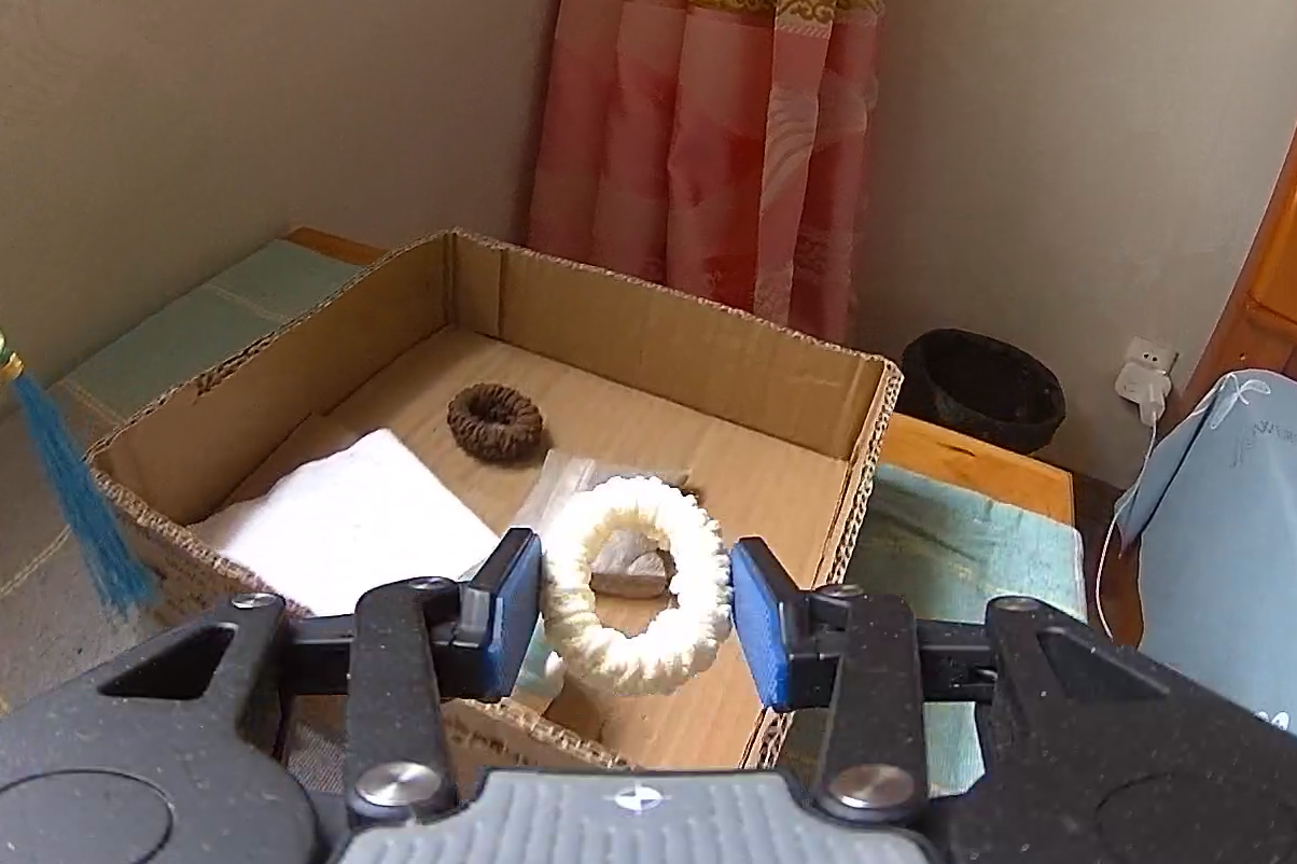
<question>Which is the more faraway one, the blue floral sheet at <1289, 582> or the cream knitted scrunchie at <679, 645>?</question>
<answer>Probably the blue floral sheet.</answer>
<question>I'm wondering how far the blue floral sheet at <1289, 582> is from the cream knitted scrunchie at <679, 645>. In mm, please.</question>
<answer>Around 742 mm, point to point.</answer>
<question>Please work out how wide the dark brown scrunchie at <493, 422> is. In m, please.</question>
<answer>0.044 m, roughly.</answer>
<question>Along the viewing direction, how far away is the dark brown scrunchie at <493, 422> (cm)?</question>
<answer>I'd estimate 37.7 cm.</answer>
